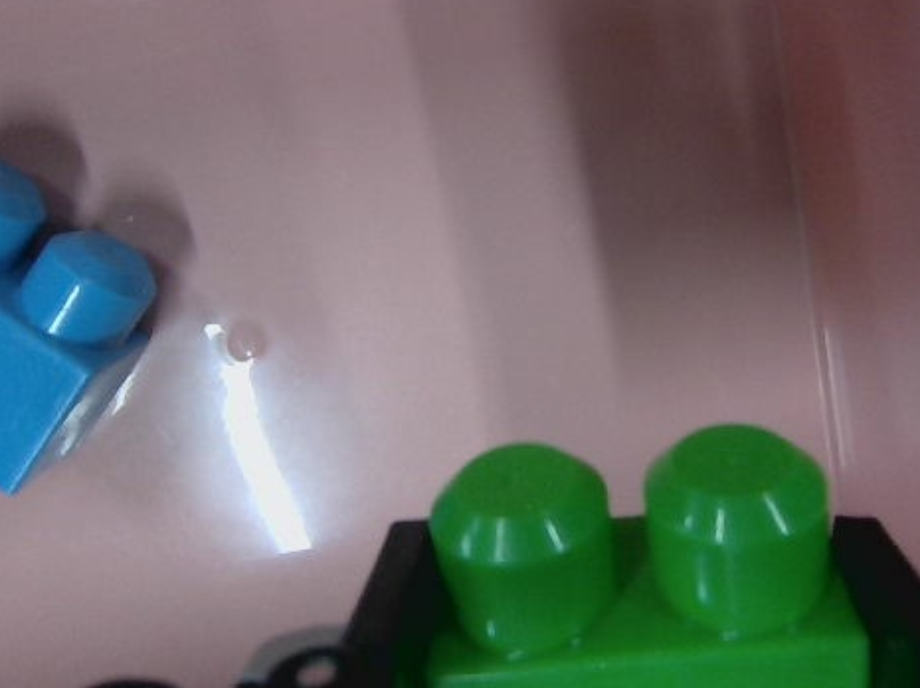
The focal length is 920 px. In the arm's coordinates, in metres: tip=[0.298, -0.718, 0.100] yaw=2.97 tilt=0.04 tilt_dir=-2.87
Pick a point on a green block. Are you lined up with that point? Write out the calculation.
Green block: pixel (642, 655)
Going straight down, the gripper lands at: (631, 560)
Offset right in the image ~ -0.003 m
Offset up in the image ~ 0.004 m
Image right, in the arm's axes = (cos(yaw), sin(yaw)) = (cos(2.97), sin(2.97)) = (-0.985, 0.171)
Image up, in the arm's axes = (-sin(yaw), cos(yaw)) = (-0.171, -0.985)
Move = offset right * image right + offset up * image up = -0.003 * (-0.985, 0.171) + 0.004 * (-0.171, -0.985) = (0.002, -0.004) m
Goal = tip + move = (0.298, -0.718) + (0.002, -0.004) = (0.300, -0.722) m
Length of the move = sqrt(0.002**2 + (-0.004)**2) = 0.004 m
Lined up (within 0.02 m)? 0.004 < 0.02, so yes
